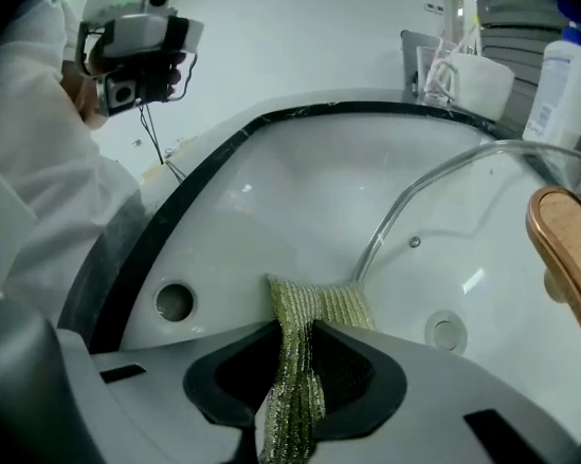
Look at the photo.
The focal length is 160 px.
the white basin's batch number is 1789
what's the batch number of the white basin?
1789

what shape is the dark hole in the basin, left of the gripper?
round

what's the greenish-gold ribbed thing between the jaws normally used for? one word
scrubbing

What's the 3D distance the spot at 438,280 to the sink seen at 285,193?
22.3 cm

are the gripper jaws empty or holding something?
holding something

